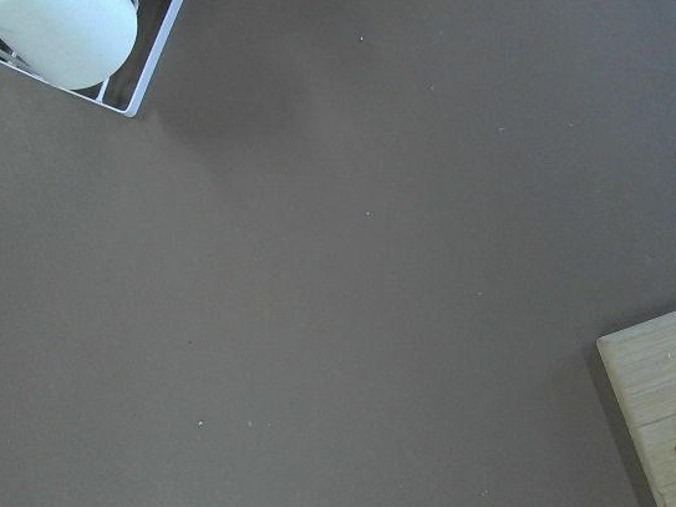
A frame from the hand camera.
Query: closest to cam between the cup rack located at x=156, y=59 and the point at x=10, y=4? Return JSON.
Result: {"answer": "point at x=10, y=4"}
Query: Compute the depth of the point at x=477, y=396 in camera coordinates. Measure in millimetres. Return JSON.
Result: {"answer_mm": 432}
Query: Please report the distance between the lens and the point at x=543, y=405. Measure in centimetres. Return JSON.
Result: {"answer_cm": 43}
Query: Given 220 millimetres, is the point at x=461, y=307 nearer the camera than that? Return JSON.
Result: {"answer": false}
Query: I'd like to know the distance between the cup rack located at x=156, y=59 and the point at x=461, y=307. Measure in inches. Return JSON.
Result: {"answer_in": 12}
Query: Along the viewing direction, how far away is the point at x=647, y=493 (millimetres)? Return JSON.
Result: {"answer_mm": 425}
